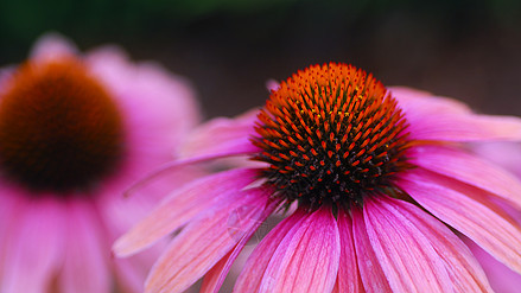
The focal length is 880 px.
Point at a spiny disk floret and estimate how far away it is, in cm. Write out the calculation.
Location: (330, 137)
Opposite edges: (255, 159), (401, 114)
Apparent span = √((401 − 255)² + (159 − 114)²) = 153 px
Physical span ≈ 3.4 cm
Depth = focal length × physical span / apparent span = 880 × 3.4 / 153 = 19.6 cm
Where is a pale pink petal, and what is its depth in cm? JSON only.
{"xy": [413, 272], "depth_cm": 16.7}
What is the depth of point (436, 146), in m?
0.209
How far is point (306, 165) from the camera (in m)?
0.195
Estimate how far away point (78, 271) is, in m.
0.258
